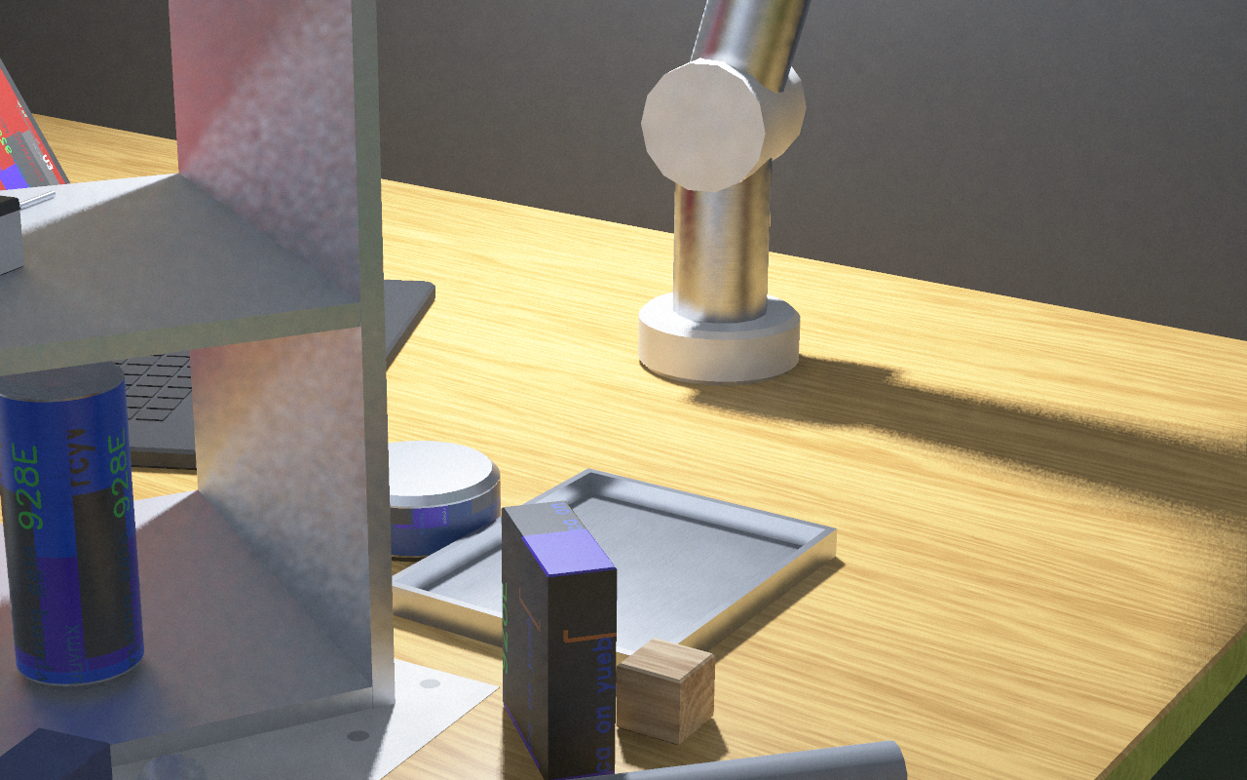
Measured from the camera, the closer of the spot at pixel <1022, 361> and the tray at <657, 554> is the tray at <657, 554>.
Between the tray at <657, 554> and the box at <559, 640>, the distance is 9.2 inches.
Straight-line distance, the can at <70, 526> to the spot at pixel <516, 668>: 7.5 inches.
